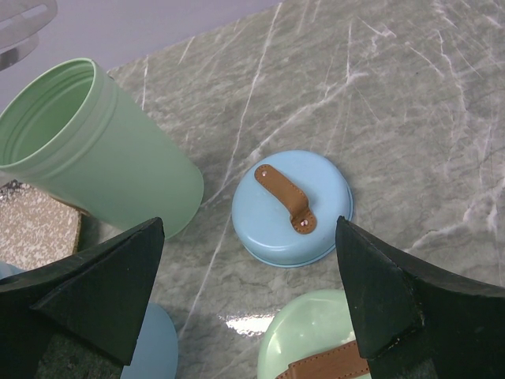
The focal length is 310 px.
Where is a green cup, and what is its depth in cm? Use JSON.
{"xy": [77, 140], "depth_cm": 21.3}
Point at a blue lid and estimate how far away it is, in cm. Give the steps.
Location: (265, 230)
Opposite edges: (241, 240), (342, 177)
Apparent size = sqrt((342 - 241)**2 + (240 - 177)**2) = 119 px
Real size ~ 10.2 cm
Depth = focal length * real size / apparent size = 310 * 10.2 / 119 = 26.6 cm
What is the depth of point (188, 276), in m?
0.296
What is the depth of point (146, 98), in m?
0.472
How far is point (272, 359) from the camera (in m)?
0.216
